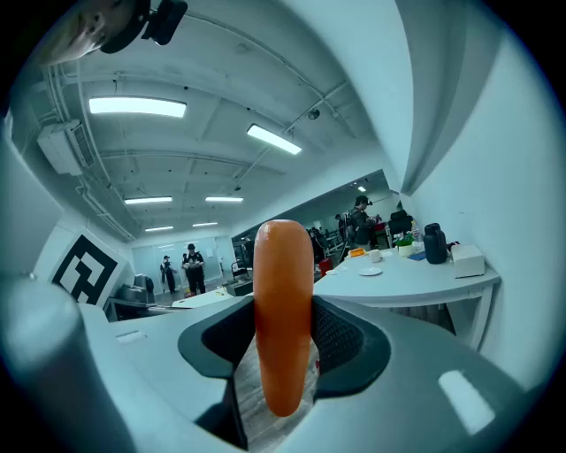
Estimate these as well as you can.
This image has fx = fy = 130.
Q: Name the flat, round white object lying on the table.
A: It looks like a small white plate.
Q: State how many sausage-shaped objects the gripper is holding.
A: The gripper is holding one sausage-shaped object.
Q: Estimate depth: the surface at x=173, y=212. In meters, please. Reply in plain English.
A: 4.52 meters, roughly.
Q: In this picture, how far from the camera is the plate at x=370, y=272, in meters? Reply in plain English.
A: About 0.73 meters.
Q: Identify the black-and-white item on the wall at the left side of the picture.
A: It is a large square marker with a black-and-white pattern.
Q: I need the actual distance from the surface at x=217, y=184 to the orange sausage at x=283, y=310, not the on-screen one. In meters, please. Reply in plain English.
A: Roughly 4.61 meters.
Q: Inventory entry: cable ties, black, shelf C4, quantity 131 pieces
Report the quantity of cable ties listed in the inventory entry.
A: The entry lists 131 pieces of cable ties.
